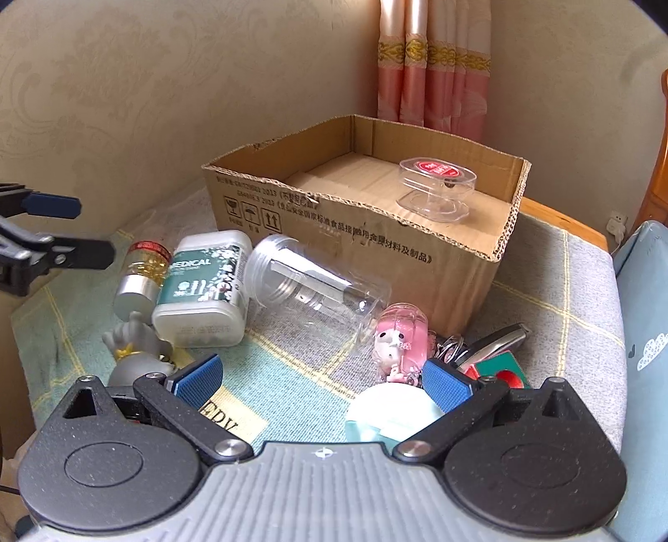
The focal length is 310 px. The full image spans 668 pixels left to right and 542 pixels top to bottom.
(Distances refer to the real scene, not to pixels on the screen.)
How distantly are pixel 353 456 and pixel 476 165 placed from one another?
37.7 centimetres

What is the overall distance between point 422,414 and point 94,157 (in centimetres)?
42.1

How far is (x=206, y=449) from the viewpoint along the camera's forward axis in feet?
0.180

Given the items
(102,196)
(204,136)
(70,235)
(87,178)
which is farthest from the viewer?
(204,136)

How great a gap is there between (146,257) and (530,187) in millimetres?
1355

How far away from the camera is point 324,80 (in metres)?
0.529

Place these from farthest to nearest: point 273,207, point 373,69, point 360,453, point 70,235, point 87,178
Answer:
point 373,69 → point 87,178 → point 273,207 → point 70,235 → point 360,453

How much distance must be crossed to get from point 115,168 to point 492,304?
0.443 m

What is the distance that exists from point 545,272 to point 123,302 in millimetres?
376

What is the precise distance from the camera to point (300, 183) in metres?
0.338

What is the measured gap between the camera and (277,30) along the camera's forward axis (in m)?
0.384

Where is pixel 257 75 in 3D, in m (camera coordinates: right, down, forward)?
(-0.110, -0.341, 0.411)

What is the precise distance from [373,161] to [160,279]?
1.030ft

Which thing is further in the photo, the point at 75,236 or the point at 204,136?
the point at 204,136

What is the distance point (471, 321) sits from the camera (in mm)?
183

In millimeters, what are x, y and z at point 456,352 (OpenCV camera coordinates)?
(75, 38, 165)

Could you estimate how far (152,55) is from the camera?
265 mm

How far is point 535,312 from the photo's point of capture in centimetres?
21.9

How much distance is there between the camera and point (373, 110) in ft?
2.290

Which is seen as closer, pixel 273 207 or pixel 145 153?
pixel 273 207

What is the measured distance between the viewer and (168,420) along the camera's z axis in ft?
0.209

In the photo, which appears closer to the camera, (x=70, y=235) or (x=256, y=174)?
(x=70, y=235)

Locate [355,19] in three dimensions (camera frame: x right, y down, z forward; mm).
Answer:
(66, -583, 490)
